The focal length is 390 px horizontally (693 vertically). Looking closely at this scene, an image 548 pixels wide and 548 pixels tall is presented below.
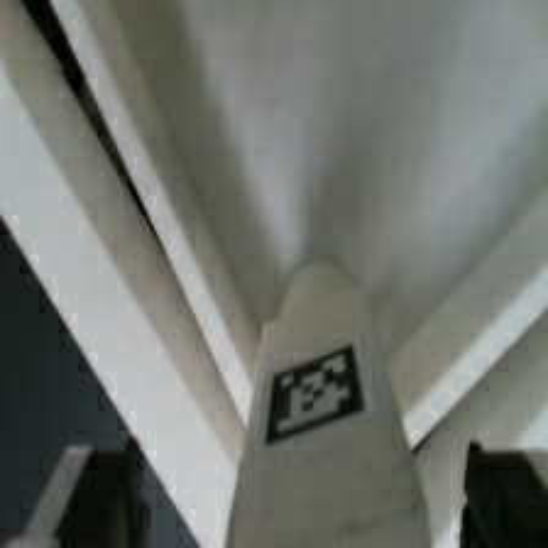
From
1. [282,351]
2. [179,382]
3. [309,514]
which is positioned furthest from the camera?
[179,382]

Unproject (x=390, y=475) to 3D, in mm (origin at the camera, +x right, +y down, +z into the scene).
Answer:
(18, 18, 61)

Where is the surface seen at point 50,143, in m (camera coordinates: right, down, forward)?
(-0.068, -0.021, 0.116)

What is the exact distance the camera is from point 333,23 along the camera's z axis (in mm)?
132

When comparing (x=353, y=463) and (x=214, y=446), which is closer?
(x=353, y=463)

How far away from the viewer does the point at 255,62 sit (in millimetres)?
135

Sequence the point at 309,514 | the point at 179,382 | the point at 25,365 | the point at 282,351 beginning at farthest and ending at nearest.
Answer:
the point at 25,365 → the point at 179,382 → the point at 282,351 → the point at 309,514

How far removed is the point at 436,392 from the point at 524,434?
0.03 metres

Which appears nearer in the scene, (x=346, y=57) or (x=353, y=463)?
(x=353, y=463)

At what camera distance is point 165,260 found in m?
0.13

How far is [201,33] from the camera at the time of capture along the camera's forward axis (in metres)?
0.14

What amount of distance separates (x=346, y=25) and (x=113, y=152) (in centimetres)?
8.4

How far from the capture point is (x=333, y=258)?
143 millimetres

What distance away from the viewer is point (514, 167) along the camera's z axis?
0.442ft

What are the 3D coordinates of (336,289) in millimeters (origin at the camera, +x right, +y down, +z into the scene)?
(21, 4, 138)

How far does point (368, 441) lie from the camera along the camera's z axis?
0.07m

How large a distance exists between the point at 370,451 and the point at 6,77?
117 mm

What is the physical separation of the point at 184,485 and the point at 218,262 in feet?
0.14

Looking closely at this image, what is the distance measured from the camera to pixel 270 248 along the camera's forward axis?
0.14 metres

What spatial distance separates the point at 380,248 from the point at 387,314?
0.048 ft

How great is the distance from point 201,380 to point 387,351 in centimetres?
7.0

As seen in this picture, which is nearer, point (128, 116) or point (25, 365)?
point (128, 116)

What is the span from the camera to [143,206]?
0.433 ft
